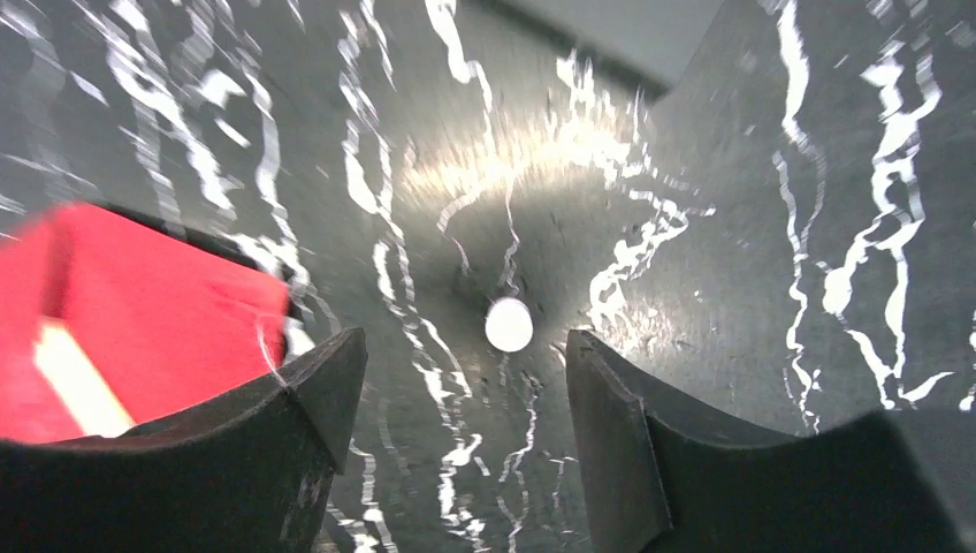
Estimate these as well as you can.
[request] Is the fingertip distance to the small white cap near (509, 324) shorter than 40 mm? (Y/N)
[reply] N
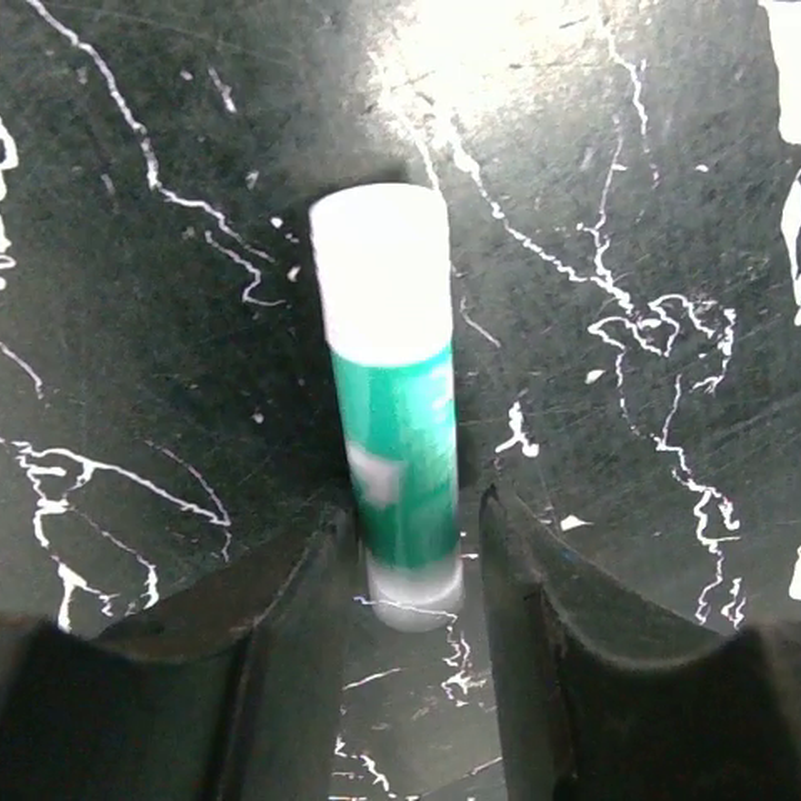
[request] Is the fingertip distance to the green glue stick near (394, 403) shorter than 20 mm? (Y/N)
[reply] N
